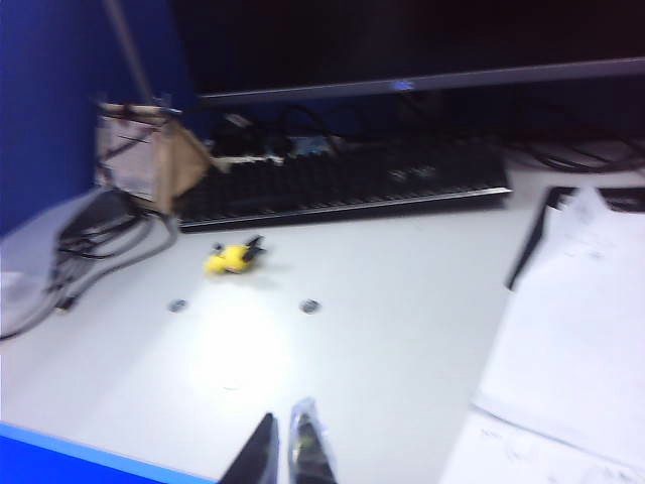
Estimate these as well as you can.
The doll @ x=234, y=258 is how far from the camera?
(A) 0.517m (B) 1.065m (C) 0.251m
A
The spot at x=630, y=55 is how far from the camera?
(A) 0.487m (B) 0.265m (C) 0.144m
A
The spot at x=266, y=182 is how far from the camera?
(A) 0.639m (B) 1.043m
A
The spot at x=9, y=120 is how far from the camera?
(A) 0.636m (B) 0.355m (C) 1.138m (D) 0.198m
A
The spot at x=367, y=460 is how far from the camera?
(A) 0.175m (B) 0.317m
B
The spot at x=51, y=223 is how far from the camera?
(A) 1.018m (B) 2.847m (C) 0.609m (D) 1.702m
C
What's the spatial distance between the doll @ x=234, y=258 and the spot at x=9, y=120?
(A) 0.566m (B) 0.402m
B
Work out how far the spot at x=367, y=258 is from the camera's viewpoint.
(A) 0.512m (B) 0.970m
A
